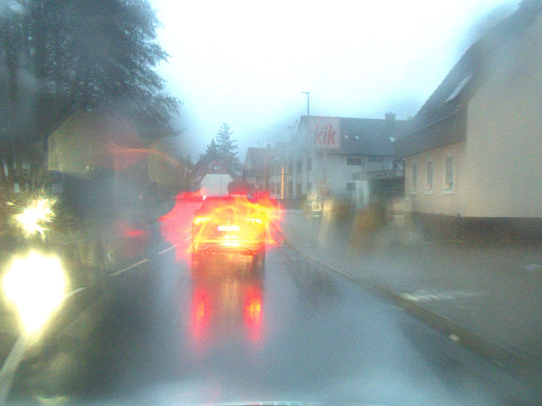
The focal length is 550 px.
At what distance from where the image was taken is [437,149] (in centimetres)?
2246

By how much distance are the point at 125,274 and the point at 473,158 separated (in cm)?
1294

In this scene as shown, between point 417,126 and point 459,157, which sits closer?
point 459,157

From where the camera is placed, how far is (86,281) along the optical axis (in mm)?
9939

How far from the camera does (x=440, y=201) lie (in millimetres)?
21865

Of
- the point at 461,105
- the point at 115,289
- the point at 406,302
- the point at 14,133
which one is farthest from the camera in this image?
the point at 14,133

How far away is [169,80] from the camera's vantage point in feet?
95.4

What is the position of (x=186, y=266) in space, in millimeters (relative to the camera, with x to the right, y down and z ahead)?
(-1922, 1376, 12340)

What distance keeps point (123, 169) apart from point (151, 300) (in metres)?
35.4

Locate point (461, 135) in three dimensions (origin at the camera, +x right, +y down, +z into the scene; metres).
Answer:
(6.54, -2.22, 18.91)

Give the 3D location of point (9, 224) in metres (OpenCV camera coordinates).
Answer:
(-11.61, 0.93, 24.05)

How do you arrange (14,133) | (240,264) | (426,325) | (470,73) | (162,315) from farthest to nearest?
(14,133) > (470,73) > (240,264) > (162,315) > (426,325)

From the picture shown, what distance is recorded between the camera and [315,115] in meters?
36.4

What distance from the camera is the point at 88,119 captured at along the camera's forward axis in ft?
68.0

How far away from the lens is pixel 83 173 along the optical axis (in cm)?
3732

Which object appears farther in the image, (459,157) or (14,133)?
(14,133)

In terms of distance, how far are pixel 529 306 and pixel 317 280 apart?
2964 centimetres

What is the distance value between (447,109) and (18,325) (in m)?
17.5

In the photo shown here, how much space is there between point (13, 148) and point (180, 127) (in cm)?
792

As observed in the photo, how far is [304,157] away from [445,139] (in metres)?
49.2

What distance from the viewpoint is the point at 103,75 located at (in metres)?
24.1

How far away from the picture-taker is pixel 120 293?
8.95 meters

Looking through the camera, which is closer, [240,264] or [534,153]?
[240,264]
